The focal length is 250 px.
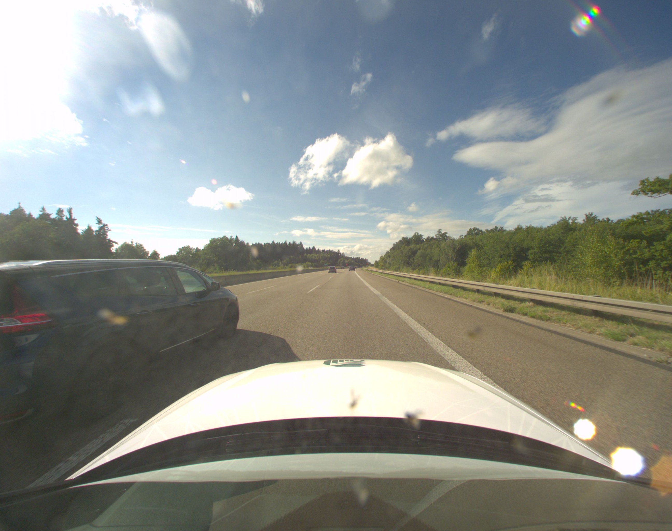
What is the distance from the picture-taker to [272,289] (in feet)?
56.6

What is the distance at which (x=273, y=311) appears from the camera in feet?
28.6

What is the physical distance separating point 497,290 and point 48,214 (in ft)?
367

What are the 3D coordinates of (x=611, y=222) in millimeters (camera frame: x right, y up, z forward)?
(56736, 8645, 52622)

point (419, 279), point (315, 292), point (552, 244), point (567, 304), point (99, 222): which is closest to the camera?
point (567, 304)

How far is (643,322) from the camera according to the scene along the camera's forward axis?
5364 millimetres

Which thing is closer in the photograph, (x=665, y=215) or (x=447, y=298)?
(x=447, y=298)

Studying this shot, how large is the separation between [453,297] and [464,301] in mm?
1191

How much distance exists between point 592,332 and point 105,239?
331ft

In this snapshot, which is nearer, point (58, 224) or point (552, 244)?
point (552, 244)

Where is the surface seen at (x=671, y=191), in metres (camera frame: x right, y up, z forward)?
(25.83, 5.58, 19.64)

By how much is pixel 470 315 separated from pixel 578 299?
96.7 inches

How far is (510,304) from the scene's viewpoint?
8449 millimetres

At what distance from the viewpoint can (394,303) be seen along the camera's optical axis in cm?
1013

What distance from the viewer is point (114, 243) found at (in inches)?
2934

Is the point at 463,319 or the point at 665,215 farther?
the point at 665,215

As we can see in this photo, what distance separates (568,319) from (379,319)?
184 inches

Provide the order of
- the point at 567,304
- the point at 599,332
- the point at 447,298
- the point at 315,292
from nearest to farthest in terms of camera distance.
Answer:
1. the point at 599,332
2. the point at 567,304
3. the point at 447,298
4. the point at 315,292

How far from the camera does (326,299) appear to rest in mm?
11659

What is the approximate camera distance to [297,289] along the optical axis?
16.8 meters

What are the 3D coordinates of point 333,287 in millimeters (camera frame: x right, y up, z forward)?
(-550, -1665, 18380)

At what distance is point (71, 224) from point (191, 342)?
101929 millimetres

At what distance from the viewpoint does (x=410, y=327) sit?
6.16 metres
